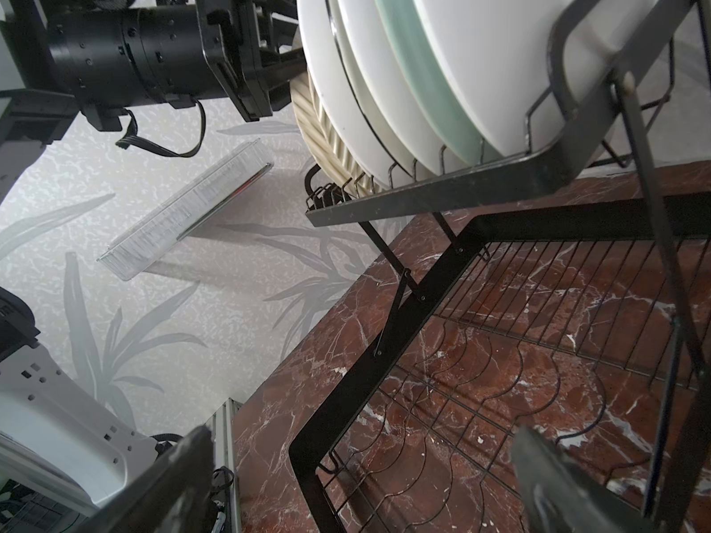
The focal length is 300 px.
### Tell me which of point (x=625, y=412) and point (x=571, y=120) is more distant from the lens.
Point (x=625, y=412).

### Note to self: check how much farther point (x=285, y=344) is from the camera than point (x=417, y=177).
0.622 m.

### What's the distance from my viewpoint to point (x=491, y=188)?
0.128 m.

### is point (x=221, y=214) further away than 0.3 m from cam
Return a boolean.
True

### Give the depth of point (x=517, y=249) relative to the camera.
0.456 m.

